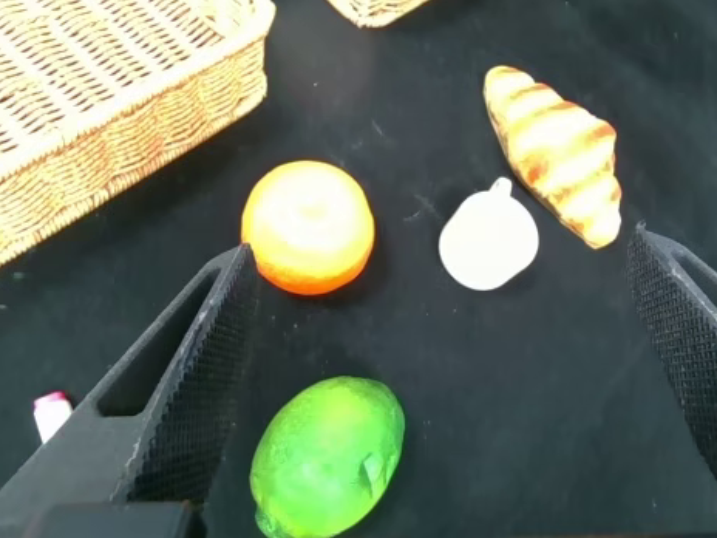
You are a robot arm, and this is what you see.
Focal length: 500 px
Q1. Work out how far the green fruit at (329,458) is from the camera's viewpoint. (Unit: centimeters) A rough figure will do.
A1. About 22cm from the camera.

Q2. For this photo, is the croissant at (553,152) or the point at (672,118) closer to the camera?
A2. Going with the croissant at (553,152).

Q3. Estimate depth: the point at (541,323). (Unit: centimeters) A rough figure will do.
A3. 32cm.

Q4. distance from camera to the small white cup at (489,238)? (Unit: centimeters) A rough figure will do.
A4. The camera is 30cm from the small white cup at (489,238).

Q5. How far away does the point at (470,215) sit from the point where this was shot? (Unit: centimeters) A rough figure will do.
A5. 30cm, roughly.

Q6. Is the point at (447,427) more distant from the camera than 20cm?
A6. yes

